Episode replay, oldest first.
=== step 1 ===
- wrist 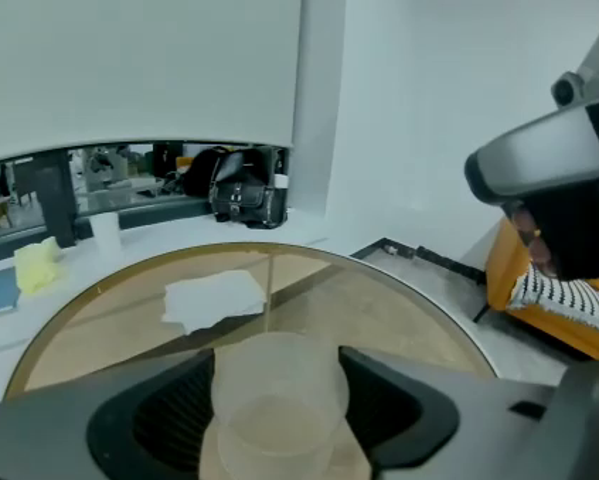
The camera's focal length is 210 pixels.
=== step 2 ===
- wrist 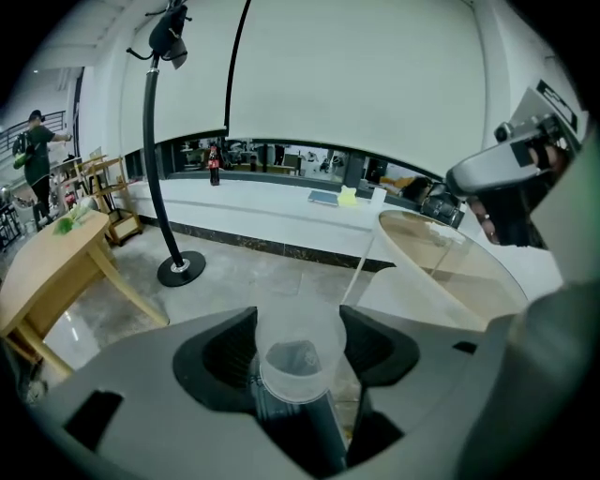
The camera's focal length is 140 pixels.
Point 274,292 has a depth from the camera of 675mm.
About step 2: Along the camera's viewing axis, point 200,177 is 1056mm out.
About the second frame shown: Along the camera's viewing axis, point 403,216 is 506mm out.
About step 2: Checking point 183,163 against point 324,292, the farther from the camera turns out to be point 183,163.
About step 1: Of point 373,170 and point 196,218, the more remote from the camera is point 373,170.
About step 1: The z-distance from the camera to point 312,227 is 900mm.
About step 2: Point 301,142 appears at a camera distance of 760mm.
